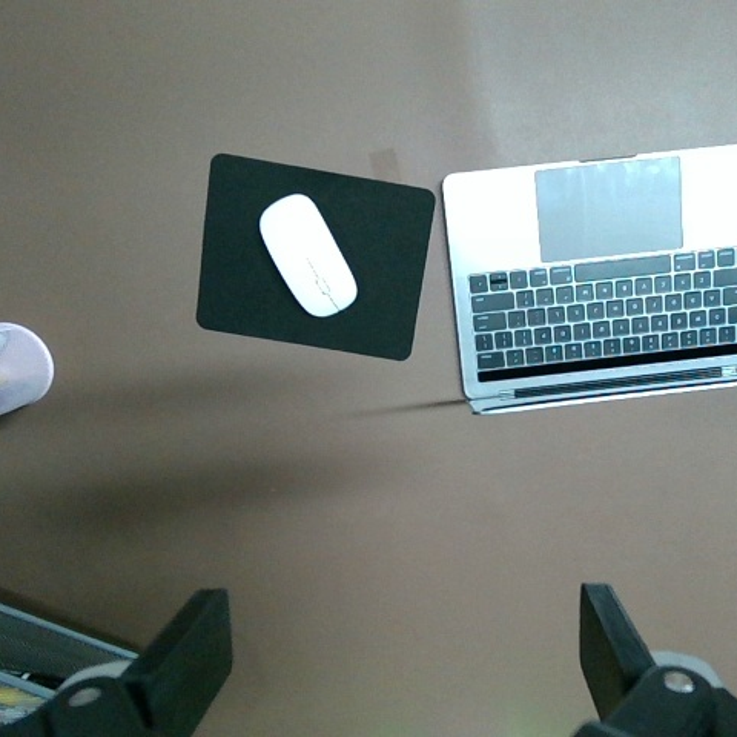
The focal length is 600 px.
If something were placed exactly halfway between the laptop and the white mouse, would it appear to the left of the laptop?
yes
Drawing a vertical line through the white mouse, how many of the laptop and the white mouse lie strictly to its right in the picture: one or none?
one
